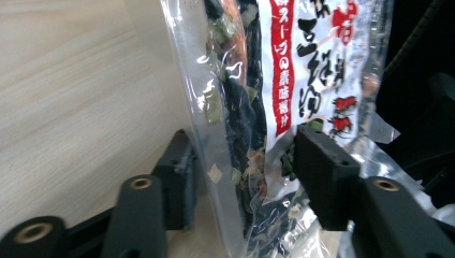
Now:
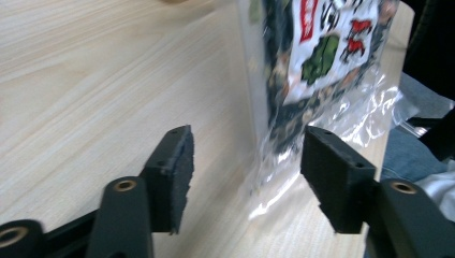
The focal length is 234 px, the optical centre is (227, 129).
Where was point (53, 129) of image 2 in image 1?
[47, 79]
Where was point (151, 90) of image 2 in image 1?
[157, 60]
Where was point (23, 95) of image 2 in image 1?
[11, 34]
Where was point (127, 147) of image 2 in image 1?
[129, 113]
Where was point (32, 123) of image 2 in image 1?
[23, 68]
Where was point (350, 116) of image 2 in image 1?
hidden
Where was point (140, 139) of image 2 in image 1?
[143, 107]
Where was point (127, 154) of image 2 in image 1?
[129, 120]
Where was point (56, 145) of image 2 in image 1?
[50, 98]
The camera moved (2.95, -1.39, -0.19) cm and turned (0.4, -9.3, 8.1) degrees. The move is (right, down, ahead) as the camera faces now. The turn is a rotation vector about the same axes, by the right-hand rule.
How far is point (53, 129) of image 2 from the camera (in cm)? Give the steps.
Match in image 1: (47, 79)
Lens distortion: small
Corrected for the turn = (47, 79) rotated by (-0.4, 9.3, -8.1) degrees = (97, 106)
Shift in x = 97 - 53 = 44 px
Pixels from centre = 97 - 227 = -130 px
Depth = (focal length * move right - pixels from centre * move ahead) / shift = (234 * 2.95 - (-130) * (-0.19)) / 44 = (690.3 - 24.7) / 44 = 665.6 / 44 = 15.1 cm
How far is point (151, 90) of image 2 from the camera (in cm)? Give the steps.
Match in image 1: (157, 60)
Lens distortion: small
Corrected for the turn = (157, 60) rotated by (-0.4, 9.3, -8.1) degrees = (188, 72)
Shift in x = 188 - 151 = 37 px
Pixels from centre = 188 - 227 = -39 px
Depth = (focal length * move right - pixels from centre * move ahead) / shift = (234 * 2.95 - (-39) * (-0.19)) / 37 = (690.3 - 7.41) / 37 = 682.89 / 37 = 18.5 cm
